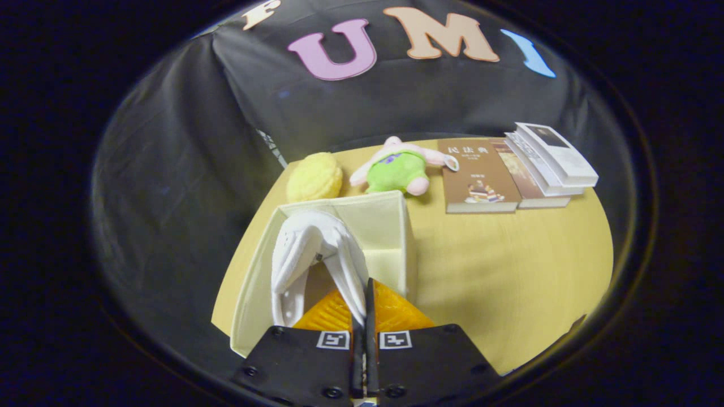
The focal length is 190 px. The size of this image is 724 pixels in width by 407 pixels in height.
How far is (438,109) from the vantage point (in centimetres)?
55.3

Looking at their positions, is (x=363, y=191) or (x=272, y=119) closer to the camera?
(x=363, y=191)

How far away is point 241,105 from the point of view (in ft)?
1.75

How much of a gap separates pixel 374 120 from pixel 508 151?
49.1 centimetres

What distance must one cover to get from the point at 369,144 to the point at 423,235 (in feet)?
1.68

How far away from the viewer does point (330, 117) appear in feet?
2.07

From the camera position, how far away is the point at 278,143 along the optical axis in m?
0.73

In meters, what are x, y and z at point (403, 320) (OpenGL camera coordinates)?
(0.021, -0.070, -0.085)

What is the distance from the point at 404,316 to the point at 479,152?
0.51 meters

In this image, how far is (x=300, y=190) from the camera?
16.84 inches

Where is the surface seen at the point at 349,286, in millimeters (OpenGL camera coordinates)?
(-11, -58, -113)

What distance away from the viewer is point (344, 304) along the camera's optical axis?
0.10m

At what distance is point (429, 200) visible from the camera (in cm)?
40.7

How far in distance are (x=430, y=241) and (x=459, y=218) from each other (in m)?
0.09

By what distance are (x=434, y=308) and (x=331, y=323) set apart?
24.7 cm

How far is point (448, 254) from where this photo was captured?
0.31m

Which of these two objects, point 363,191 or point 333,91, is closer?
point 363,191

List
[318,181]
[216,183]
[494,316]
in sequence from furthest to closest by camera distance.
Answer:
[216,183] → [318,181] → [494,316]

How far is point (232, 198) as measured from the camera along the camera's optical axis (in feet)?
1.80

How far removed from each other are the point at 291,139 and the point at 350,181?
18.81 inches

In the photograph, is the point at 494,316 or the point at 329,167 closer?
the point at 494,316

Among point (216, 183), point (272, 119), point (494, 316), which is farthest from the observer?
point (272, 119)

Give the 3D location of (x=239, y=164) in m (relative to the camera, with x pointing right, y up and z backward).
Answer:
(-0.492, 0.204, -0.581)
